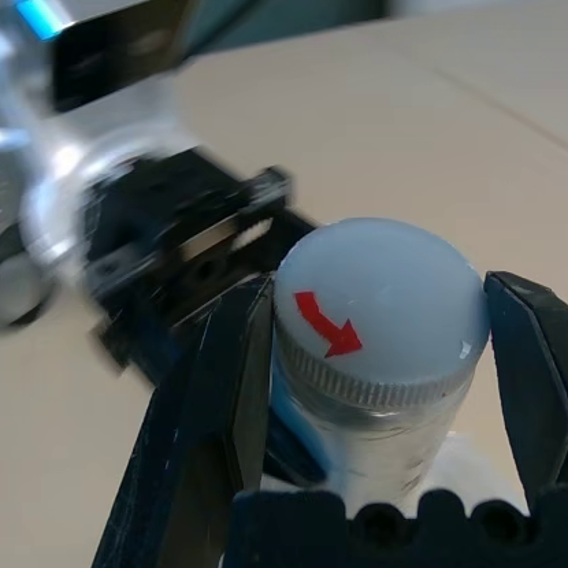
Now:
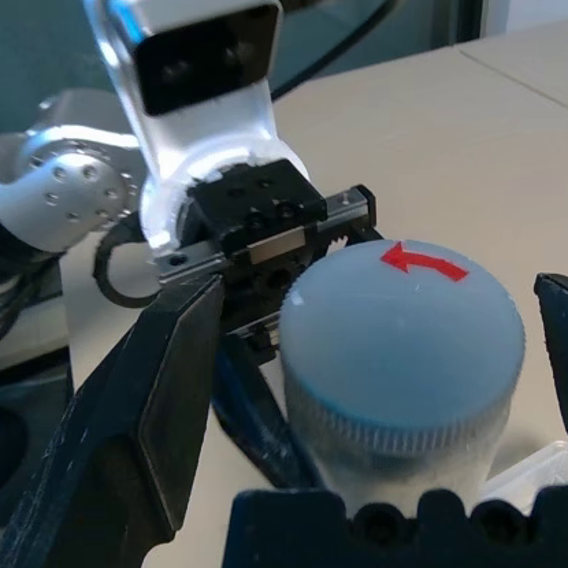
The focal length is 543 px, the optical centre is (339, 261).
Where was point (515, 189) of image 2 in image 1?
[416, 174]
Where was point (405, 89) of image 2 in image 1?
[308, 67]
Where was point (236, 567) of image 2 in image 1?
on the gripper
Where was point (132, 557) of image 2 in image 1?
on the gripper
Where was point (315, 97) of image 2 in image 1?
[213, 73]
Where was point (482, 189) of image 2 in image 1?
[384, 174]
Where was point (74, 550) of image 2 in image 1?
on the gripper
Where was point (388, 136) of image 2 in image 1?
[288, 116]
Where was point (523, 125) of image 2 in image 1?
[425, 108]
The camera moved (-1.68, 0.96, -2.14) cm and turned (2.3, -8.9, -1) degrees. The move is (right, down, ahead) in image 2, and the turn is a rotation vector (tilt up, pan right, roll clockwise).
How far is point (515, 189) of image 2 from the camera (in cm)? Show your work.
Same point in image 1: (416, 174)
Lens distortion: small
Without the rotation = (416, 174) rotated by (-2.3, 8.9, 1) degrees = (505, 196)
Parallax in x = 505 − 515 = -10 px
Pixels from centre = 505 − 339 = 166 px
Depth = (focal length × move right − pixels from centre × move ahead) ÷ parallax = (543 × (-1.68) − 166 × (-2.14)) ÷ (-10) = (-912.24 − (-355.24)) ÷ (-10) = -557 ÷ (-10) = 55.7 cm
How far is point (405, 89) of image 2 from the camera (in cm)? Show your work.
Same point in image 1: (308, 67)
Lens distortion: small
Without the rotation = (308, 67) rotated by (-2.3, 8.9, 1) degrees = (396, 91)
Parallax in x = 396 − 405 = -9 px, too small to triangulate
Estimated depth ≈ 78.2 cm
